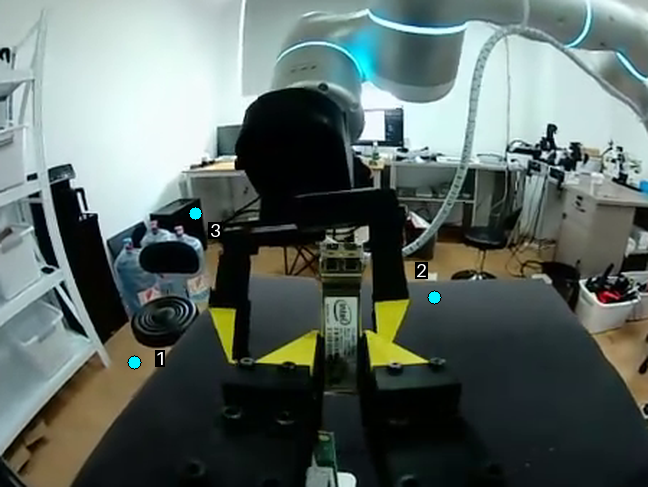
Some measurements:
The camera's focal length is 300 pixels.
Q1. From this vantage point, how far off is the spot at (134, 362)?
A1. 1.33 metres or so.

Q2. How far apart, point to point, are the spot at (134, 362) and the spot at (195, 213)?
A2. roughly 1.41 metres

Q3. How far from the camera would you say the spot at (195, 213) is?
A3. Depth: 2.41 metres.

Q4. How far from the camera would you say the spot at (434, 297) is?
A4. 0.53 metres.

